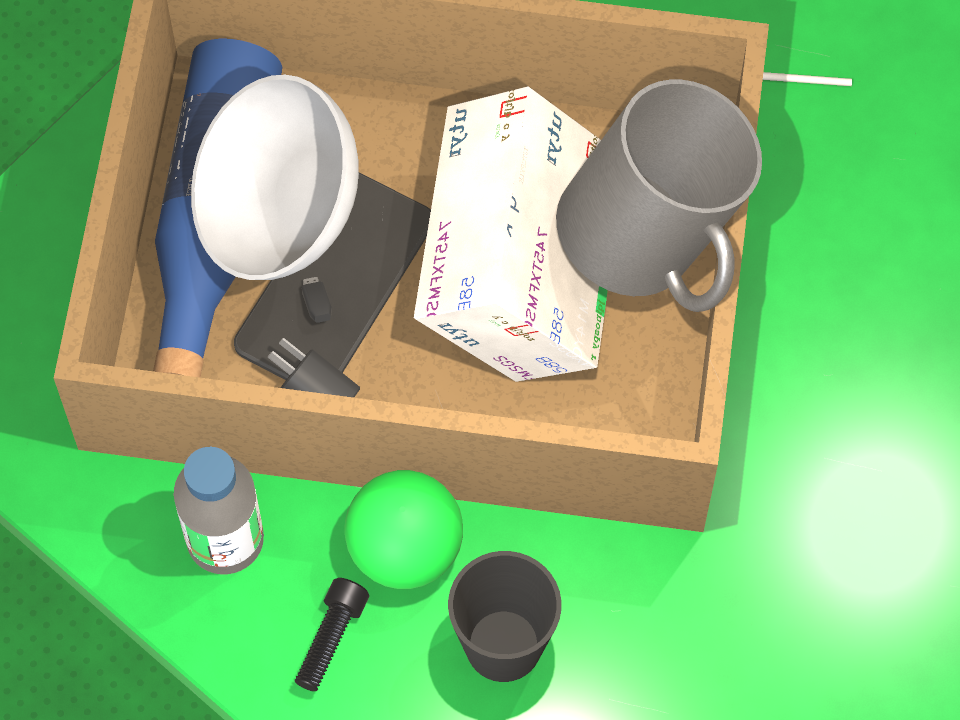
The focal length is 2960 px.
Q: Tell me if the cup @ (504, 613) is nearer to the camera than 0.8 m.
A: nope
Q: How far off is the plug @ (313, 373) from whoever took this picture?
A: 1.86 m
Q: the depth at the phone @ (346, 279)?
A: 1.92 m
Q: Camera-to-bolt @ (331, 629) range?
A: 1.82 m
